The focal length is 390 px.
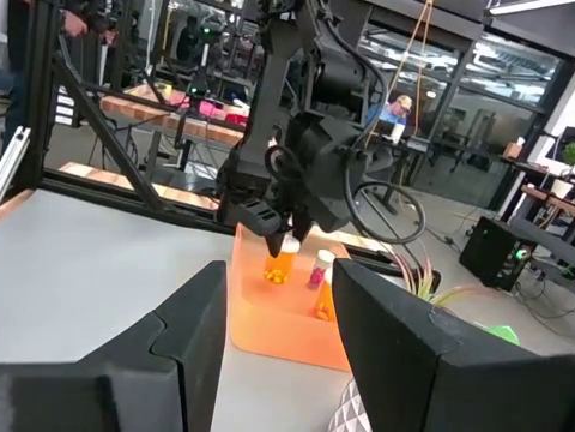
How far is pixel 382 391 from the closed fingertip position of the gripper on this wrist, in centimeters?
3.9

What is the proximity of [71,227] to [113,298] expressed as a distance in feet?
0.59

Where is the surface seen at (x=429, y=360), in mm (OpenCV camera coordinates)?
(22, 23, 63)

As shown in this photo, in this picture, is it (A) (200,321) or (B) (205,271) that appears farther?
(B) (205,271)

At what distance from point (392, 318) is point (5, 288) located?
0.47 m

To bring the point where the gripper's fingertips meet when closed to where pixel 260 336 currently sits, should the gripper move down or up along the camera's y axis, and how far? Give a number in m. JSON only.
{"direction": "down", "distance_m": 0.118}

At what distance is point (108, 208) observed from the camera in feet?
2.16

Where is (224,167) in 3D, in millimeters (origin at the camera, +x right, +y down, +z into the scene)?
(-111, -85, 676)

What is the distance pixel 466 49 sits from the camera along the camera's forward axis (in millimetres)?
4516

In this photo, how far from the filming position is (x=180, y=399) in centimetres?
5.7

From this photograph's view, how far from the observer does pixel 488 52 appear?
4.54 m

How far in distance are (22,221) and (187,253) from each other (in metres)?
0.25

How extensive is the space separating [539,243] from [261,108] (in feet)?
10.85

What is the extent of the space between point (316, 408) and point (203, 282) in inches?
14.68

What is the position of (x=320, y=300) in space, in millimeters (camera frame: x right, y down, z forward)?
(46, 122, 572)

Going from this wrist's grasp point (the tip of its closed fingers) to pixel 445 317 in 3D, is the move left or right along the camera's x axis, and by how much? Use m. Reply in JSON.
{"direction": "right", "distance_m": 0.028}

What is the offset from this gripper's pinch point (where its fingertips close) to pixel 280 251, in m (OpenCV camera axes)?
(-0.011, 0.034, 0.464)

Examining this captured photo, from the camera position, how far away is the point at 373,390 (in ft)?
0.28

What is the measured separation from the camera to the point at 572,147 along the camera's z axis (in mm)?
3384

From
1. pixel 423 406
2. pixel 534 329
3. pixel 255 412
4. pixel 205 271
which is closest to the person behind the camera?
pixel 423 406

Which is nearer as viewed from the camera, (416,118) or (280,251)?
(280,251)

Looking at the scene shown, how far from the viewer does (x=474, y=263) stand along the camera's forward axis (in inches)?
134.69

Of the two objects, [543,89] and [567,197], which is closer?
[567,197]

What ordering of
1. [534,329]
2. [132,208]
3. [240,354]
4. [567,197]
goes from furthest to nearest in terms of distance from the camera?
[567,197], [534,329], [132,208], [240,354]

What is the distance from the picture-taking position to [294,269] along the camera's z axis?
67.5cm

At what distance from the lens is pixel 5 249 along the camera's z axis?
46.4 centimetres

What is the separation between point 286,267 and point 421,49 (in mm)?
4570
